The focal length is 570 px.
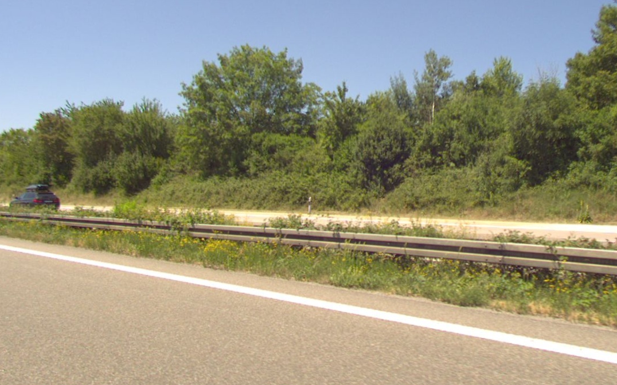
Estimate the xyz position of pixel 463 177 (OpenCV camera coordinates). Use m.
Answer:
(9.54, -0.92, 34.56)

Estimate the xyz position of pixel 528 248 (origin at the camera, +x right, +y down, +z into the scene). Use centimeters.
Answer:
(304, 76, 769)

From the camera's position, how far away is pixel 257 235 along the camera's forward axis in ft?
39.1

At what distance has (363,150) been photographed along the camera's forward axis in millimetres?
38457

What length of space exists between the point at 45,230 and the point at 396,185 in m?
23.7

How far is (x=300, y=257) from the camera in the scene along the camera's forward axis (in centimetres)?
1044

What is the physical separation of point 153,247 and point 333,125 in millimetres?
30174

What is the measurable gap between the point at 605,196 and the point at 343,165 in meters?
19.1

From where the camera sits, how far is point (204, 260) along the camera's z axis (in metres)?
12.0

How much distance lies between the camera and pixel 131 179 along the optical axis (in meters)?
61.0

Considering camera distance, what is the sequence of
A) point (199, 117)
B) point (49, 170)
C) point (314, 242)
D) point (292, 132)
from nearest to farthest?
point (314, 242) < point (199, 117) < point (292, 132) < point (49, 170)

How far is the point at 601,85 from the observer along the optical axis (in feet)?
108

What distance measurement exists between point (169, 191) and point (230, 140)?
7500mm

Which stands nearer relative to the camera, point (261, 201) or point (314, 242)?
point (314, 242)

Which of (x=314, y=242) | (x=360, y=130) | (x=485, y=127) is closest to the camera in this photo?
(x=314, y=242)

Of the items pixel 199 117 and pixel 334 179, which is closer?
pixel 334 179

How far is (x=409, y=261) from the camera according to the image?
31.4 ft

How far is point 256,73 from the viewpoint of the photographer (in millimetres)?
59045

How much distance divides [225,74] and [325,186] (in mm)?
17842

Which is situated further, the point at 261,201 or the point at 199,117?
the point at 199,117

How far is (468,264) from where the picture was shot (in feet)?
28.5

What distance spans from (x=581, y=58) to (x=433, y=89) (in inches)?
422

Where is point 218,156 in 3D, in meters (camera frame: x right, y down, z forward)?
(-8.20, -3.27, 53.90)
